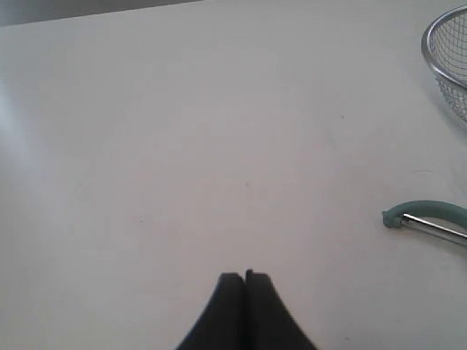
> Break down the path from the hand to the basket located at (431, 60) into its three gripper-frame parts. Give it in millimetres. Roughly is fine. Use a full sentence.
The displacement from the fingertips to the basket located at (431, 60) in the end-effector frame is 146 millimeters to the right, 44 millimeters up and 250 millimeters forward.
> what's the side-to-side gap from the fingers to the peeler located at (441, 227)
Give it in millimetres. Roughly is fine. Use a full sentence.
The left/right displacement of the peeler located at (441, 227) relative to the tool tip is 136 millimeters to the right.
> Measured only along the gripper's pointing direction, how far away from the fingertips is the peeler located at (441, 227)? Give it in millimetres. Roughly is fine. Use a full sentence.
Counting only the direction the gripper points, the peeler located at (441, 227) is ahead of the jaw tips by 171 millimeters.
